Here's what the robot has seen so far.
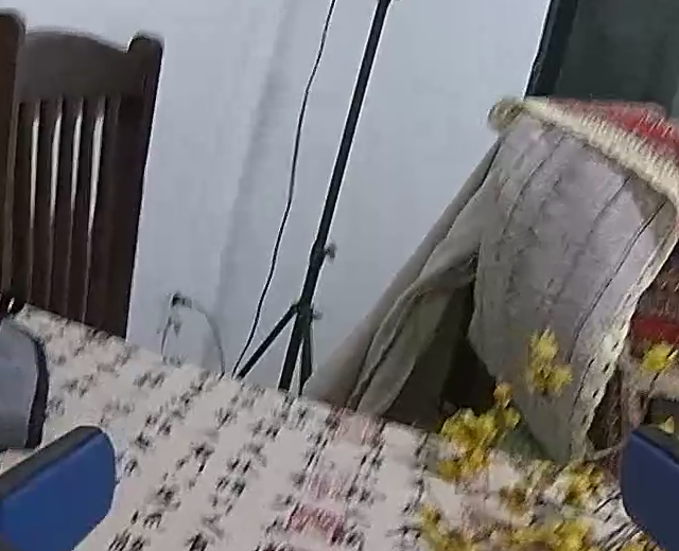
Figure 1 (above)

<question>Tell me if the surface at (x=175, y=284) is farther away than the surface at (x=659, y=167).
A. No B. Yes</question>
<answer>B. Yes</answer>
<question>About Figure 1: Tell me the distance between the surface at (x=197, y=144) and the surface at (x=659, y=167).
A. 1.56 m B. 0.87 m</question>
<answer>B. 0.87 m</answer>
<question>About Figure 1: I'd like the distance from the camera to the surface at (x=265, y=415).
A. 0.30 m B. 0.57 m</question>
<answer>B. 0.57 m</answer>
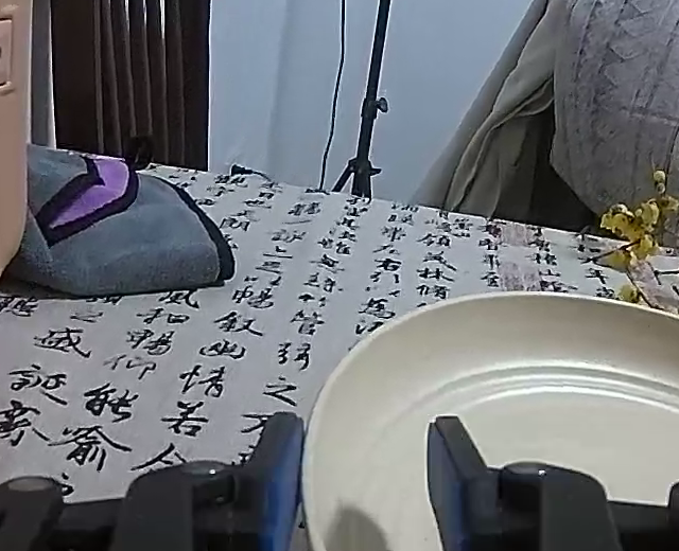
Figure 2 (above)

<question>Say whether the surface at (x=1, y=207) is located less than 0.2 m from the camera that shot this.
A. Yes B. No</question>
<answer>B. No</answer>
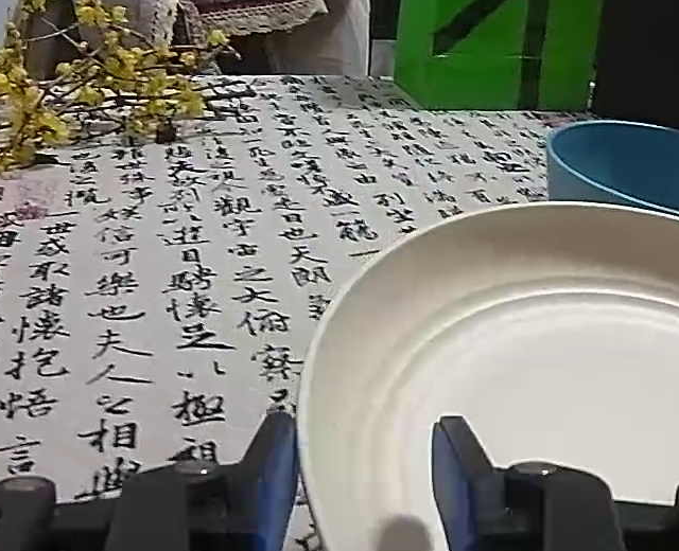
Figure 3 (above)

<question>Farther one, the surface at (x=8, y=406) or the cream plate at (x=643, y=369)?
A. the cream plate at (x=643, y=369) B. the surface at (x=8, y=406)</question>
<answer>B. the surface at (x=8, y=406)</answer>
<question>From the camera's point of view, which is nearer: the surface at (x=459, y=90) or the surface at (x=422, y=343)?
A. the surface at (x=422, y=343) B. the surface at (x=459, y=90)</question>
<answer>A. the surface at (x=422, y=343)</answer>
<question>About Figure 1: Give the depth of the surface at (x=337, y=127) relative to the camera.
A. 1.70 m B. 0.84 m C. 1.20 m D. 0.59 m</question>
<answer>A. 1.70 m</answer>
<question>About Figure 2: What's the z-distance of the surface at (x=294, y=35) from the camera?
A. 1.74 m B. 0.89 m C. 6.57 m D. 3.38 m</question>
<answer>A. 1.74 m</answer>
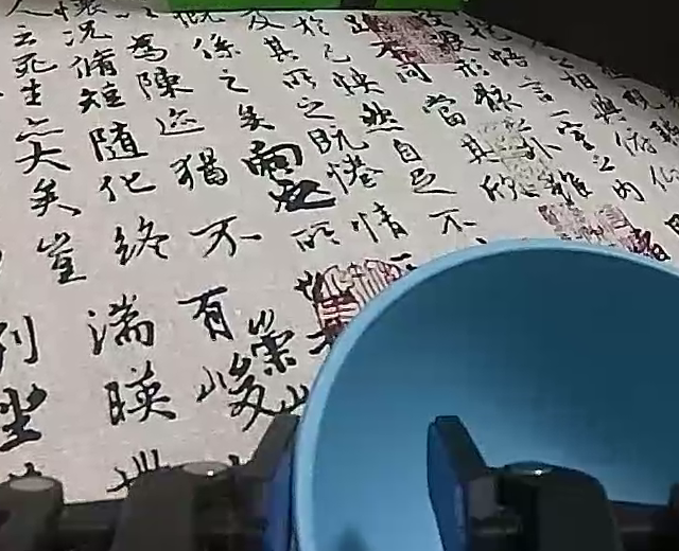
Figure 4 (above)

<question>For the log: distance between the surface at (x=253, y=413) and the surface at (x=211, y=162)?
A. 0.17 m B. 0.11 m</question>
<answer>B. 0.11 m</answer>
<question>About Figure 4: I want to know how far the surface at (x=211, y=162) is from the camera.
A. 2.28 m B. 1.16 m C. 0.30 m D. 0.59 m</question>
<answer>C. 0.30 m</answer>
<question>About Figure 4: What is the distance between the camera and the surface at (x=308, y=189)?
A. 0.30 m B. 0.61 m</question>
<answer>A. 0.30 m</answer>
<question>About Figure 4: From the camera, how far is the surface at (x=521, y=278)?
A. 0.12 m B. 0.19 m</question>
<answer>B. 0.19 m</answer>
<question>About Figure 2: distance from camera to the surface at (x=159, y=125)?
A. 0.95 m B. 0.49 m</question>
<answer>A. 0.95 m</answer>
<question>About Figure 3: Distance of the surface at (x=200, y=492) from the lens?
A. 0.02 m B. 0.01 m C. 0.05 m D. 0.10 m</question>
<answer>D. 0.10 m</answer>
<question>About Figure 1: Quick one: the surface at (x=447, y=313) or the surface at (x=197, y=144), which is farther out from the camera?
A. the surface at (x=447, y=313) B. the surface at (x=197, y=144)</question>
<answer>B. the surface at (x=197, y=144)</answer>
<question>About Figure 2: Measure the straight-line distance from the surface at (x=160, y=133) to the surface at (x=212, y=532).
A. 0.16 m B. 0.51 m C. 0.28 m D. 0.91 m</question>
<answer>D. 0.91 m</answer>
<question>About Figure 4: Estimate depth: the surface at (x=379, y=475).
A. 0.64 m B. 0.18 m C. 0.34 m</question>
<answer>B. 0.18 m</answer>
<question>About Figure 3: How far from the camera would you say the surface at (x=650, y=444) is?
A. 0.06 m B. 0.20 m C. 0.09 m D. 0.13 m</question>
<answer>B. 0.20 m</answer>
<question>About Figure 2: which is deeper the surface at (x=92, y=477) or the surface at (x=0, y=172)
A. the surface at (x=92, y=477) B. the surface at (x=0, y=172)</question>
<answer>B. the surface at (x=0, y=172)</answer>
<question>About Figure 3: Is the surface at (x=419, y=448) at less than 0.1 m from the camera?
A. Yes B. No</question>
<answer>B. No</answer>
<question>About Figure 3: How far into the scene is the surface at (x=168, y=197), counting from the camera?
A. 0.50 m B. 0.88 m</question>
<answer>A. 0.50 m</answer>
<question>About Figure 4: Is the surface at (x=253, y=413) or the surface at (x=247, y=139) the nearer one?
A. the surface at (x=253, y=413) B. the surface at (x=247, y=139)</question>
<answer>A. the surface at (x=253, y=413)</answer>
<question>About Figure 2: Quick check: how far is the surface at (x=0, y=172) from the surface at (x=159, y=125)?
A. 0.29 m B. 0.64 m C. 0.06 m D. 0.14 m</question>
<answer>B. 0.64 m</answer>
